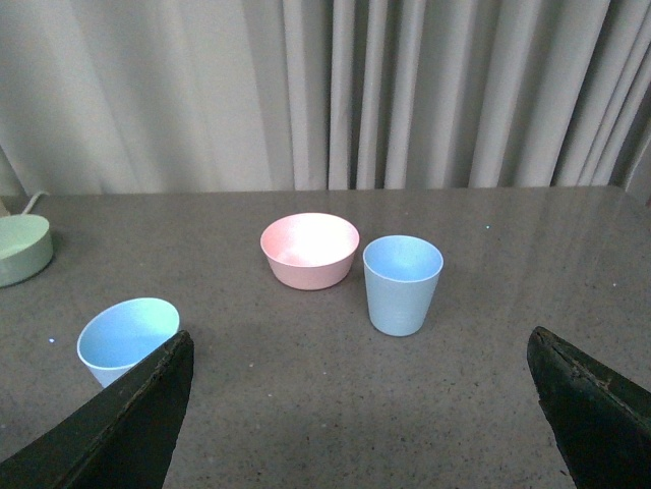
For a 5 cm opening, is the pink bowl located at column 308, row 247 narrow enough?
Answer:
no
